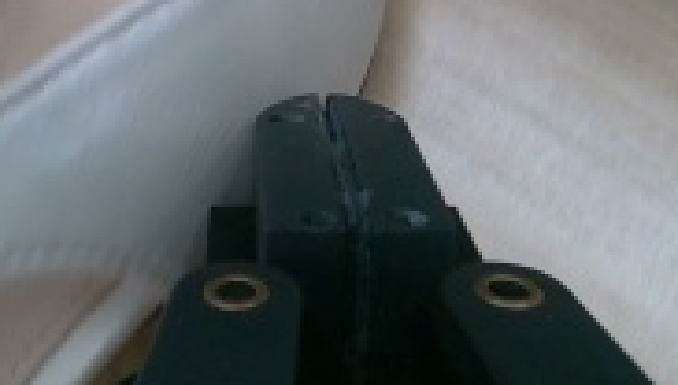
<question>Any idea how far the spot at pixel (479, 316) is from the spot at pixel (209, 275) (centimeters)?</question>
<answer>2.4 cm</answer>
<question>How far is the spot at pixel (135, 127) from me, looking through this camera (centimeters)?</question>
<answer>9.7 cm</answer>
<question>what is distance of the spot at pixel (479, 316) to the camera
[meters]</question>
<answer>0.071 m</answer>
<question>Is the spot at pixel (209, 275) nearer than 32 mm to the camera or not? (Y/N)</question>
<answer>N</answer>
